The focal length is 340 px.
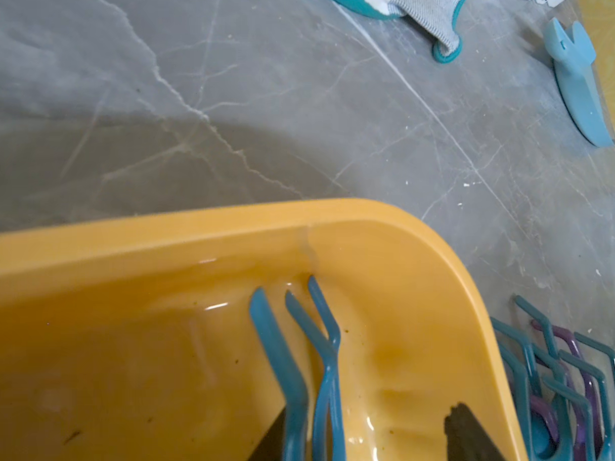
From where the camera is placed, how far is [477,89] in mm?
253

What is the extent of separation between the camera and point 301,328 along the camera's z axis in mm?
143

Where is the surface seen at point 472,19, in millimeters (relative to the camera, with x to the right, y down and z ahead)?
(143, -172, 273)

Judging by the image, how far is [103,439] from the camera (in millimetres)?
111

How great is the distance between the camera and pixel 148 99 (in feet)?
0.461

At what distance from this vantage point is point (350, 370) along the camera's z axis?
149 mm

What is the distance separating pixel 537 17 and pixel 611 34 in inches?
9.79

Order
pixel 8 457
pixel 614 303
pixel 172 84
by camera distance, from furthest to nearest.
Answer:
pixel 614 303 → pixel 172 84 → pixel 8 457

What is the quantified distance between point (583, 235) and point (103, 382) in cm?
38.4

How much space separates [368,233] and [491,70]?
26.0 centimetres

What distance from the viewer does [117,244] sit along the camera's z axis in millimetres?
65

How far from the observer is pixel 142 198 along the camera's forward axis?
0.434 ft

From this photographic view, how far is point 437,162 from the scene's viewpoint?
8.32 inches

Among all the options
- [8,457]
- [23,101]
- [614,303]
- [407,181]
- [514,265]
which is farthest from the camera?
[614,303]

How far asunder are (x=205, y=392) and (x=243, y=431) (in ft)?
0.064

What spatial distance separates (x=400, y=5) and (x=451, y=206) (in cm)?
12.3

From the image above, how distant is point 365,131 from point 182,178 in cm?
9.8

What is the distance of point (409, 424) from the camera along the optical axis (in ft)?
0.450

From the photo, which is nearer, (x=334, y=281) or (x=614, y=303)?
(x=334, y=281)

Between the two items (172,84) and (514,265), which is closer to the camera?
(172,84)

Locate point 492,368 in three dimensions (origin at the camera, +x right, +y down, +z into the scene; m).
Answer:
(0.061, 0.042, 0.101)

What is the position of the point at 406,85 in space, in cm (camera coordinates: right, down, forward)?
(6.6, -8.8, 21.2)

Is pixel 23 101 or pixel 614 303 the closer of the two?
pixel 23 101
